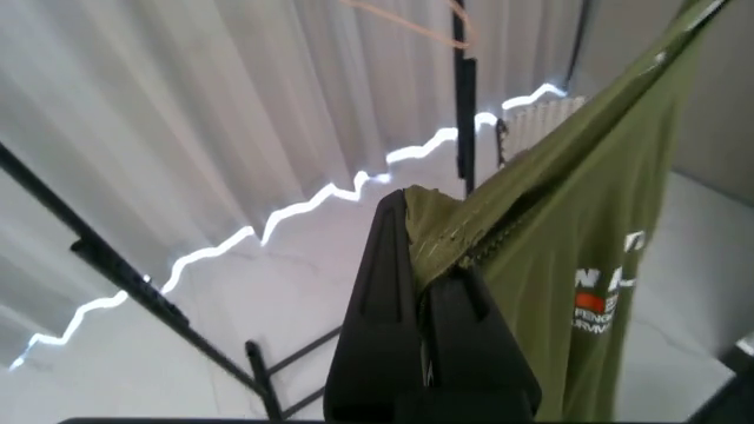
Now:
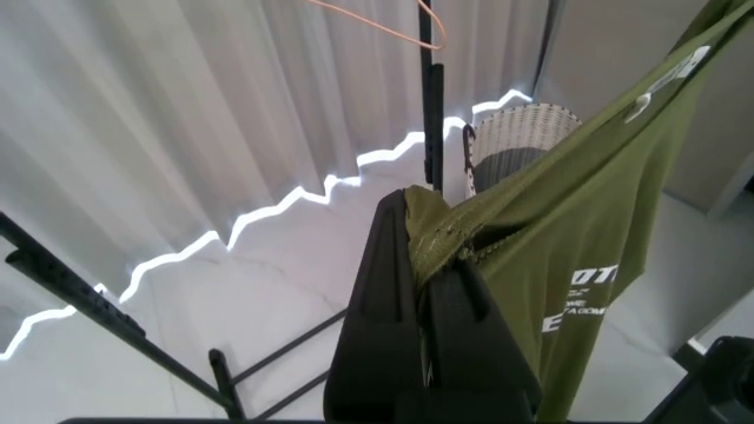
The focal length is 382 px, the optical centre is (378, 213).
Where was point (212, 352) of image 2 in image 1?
[248, 344]
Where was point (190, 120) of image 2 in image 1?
[227, 120]
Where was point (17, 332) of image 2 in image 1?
[71, 320]
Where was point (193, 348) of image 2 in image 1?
[231, 338]
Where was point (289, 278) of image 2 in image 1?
[321, 273]
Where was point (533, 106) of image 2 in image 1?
[567, 100]
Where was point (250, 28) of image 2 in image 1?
[284, 30]
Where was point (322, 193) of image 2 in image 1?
[352, 190]
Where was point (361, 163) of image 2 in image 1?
[390, 160]
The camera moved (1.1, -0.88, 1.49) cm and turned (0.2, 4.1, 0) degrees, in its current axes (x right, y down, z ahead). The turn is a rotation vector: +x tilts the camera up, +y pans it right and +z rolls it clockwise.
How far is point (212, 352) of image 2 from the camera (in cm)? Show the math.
In image 1: (248, 344)
Lens distortion: small
Without the rotation = (248, 344) rotated by (-0.2, -4.1, 0) degrees = (217, 349)
Shift in x = 217 - 212 = 5 px, too small to triangulate
Depth by eye ~ 114.4 cm
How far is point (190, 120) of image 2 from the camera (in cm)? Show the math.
In image 1: (227, 120)
Lens distortion: small
Without the rotation = (227, 120) rotated by (-0.2, -4.1, 0) degrees = (195, 118)
Shift in x = 195 - 190 = 5 px, too small to triangulate
Depth by eye ~ 118.5 cm
